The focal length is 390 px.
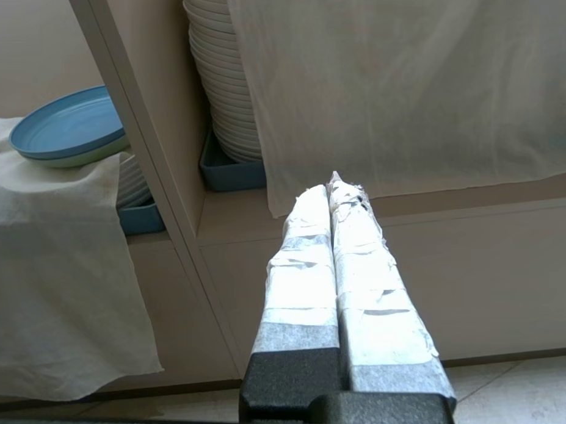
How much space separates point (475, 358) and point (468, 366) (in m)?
0.032

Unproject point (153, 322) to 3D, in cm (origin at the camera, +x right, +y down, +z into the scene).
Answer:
(-19.0, 16.3, 57.8)

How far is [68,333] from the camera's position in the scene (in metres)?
0.554

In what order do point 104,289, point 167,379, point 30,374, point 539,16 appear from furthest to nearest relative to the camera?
point 167,379
point 30,374
point 104,289
point 539,16

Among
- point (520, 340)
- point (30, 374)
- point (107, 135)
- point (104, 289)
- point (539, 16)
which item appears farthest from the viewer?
point (520, 340)

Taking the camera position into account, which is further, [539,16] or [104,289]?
[104,289]

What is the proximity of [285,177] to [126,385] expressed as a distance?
1.721ft

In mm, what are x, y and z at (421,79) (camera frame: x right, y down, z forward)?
(162, -155, 451)

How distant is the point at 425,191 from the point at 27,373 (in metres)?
0.611

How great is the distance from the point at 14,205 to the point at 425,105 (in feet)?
1.679

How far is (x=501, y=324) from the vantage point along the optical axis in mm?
598

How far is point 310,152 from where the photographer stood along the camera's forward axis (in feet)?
1.613

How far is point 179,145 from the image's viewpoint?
456 mm

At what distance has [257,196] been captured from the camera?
52.7 centimetres

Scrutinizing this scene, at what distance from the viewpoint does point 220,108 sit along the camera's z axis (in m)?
0.507

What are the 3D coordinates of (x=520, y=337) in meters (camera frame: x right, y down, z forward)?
(0.392, 0.206, 0.623)

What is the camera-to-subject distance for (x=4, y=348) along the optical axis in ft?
1.799

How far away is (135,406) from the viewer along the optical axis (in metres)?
0.752

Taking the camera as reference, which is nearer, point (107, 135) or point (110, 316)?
point (107, 135)

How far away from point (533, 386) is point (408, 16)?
25.04 inches

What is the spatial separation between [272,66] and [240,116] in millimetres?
82

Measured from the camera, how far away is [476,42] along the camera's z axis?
1.388ft

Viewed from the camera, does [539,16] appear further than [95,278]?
No
